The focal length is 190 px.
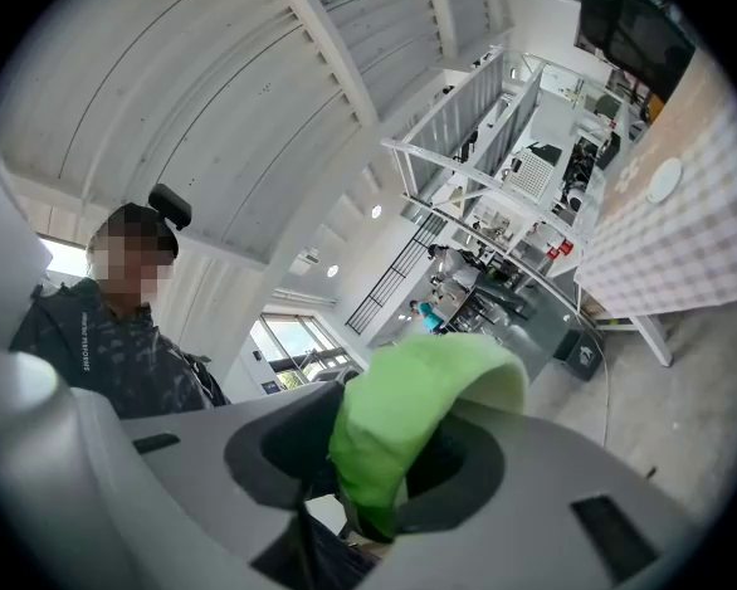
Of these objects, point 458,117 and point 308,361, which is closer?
point 458,117

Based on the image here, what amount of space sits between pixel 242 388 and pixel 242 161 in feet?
9.602

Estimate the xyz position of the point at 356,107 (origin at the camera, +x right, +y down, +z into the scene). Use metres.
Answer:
(-0.111, -1.844, 1.369)

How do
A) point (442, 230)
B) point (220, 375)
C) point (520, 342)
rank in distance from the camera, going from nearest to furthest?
point (520, 342), point (220, 375), point (442, 230)

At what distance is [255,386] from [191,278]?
6.601 ft

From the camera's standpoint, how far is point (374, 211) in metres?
6.688

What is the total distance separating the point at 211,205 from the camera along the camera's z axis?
3.797 ft

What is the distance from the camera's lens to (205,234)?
1.254 m

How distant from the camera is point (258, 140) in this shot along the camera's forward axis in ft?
3.565

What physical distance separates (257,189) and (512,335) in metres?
3.164

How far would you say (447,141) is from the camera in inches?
47.87

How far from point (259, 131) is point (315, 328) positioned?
5902 mm

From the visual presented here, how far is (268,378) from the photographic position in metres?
2.870

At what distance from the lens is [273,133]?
113.1cm

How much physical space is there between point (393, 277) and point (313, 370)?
174.00 inches

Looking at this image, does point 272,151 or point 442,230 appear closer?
point 272,151

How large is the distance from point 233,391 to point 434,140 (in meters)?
3.730

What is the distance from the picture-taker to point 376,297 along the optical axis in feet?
24.233

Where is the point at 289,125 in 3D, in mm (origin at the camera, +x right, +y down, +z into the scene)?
(-659, -1416, 1165)

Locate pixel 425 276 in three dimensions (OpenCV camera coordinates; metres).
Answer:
(2.143, -0.696, 6.887)

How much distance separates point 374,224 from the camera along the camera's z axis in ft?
23.199

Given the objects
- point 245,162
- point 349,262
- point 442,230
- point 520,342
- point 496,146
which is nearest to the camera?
point 496,146

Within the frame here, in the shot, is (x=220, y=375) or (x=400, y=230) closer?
(x=220, y=375)
